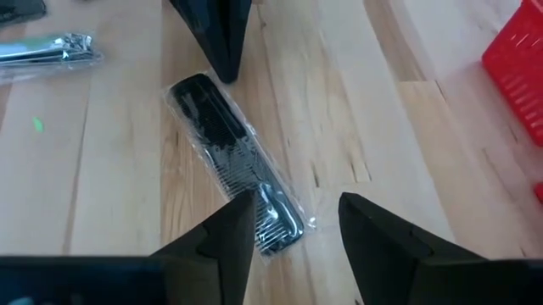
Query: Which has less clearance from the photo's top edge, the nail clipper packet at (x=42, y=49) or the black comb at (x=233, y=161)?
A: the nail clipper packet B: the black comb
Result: A
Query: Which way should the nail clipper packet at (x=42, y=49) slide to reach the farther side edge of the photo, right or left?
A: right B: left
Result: A
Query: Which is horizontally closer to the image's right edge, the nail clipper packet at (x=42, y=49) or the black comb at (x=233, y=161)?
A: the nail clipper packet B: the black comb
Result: B
